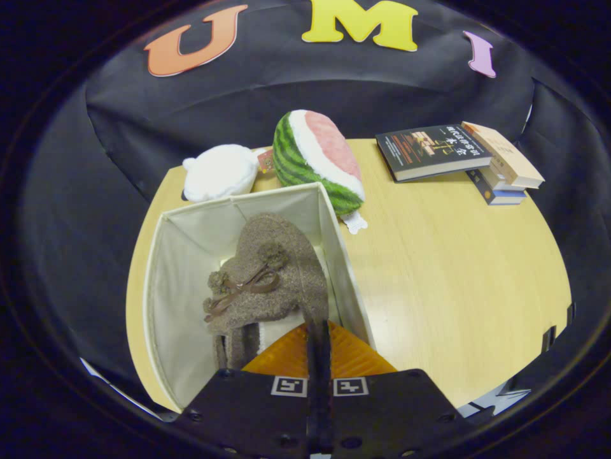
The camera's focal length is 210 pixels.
Which object, the point at (462, 252) or the open cream fabric storage box located at (181, 255), has more distance to the camera? -> The point at (462, 252).
From where this photo was taken, how far away is the point at (340, 104)? -> Roughly 50.3 centimeters.
From where this photo was taken, how far away is the point at (244, 139)? -> Roughly 58.0 centimeters.
Please tell me the depth of the point at (403, 89) as seen from the camera. -> Roughly 44.0 centimeters.
Of the point at (290, 200) and the point at (400, 106), which sits deeper in the scene? -> The point at (400, 106).
